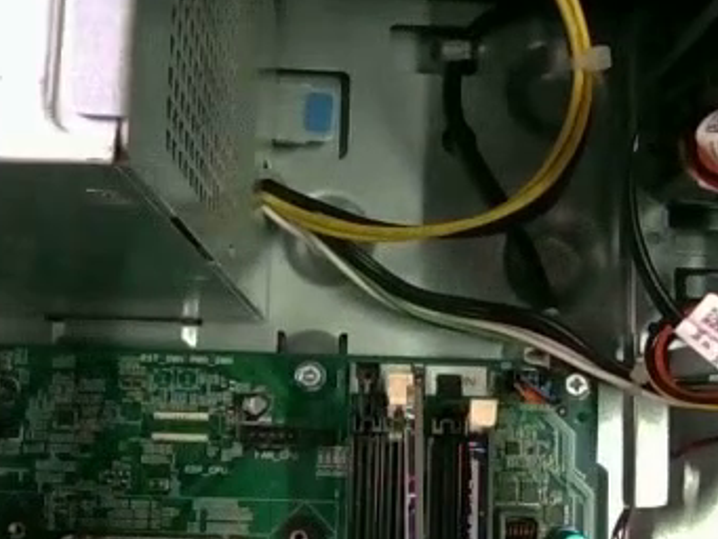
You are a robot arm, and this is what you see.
Input: The motherboard at column 123, row 443: less than 500 mm from camera?
a) No
b) Yes
Output: b
Input: Depth-wise, the spot at pixel column 137, row 220 or the spot at pixel column 702, row 422: which comes first?
a) the spot at pixel column 702, row 422
b) the spot at pixel column 137, row 220
Output: b
Input: which one closer to camera, the spot at pixel column 712, row 441 or the spot at pixel column 91, row 236?
a) the spot at pixel column 712, row 441
b) the spot at pixel column 91, row 236
Output: b
Input: Please report the distance between the lens and the spot at pixel column 525, row 7.
a) 456 mm
b) 816 mm
c) 255 mm
d) 1459 mm
Output: c
Input: What's the distance from my viewpoint to the spot at pixel column 291, row 386?
a) 226 mm
b) 116 mm
Output: a
Input: If I'm looking through this camera, how far away is the spot at pixel column 394, row 253?
a) 153 mm
b) 242 mm
Output: b
